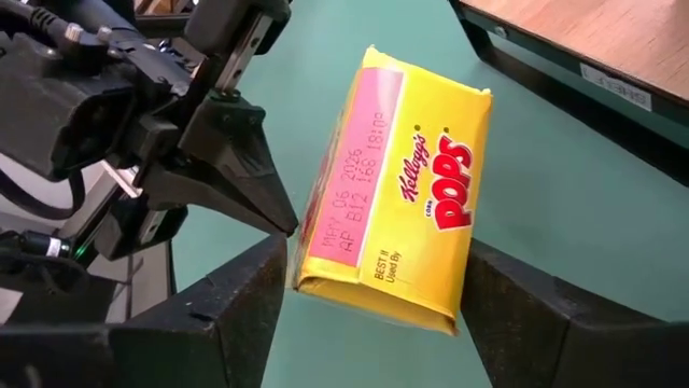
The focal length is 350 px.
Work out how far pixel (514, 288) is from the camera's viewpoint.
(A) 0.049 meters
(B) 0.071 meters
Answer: (B) 0.071 meters
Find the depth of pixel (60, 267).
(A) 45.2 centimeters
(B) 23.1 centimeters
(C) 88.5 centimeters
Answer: (A) 45.2 centimeters
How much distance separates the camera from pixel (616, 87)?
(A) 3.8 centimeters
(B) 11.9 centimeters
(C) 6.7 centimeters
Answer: (B) 11.9 centimeters
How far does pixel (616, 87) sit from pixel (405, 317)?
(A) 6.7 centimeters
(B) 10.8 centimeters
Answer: (B) 10.8 centimeters
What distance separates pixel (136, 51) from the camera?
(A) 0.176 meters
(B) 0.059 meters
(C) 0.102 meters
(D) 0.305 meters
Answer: (A) 0.176 meters
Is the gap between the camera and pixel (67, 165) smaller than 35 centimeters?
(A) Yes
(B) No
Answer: (A) Yes
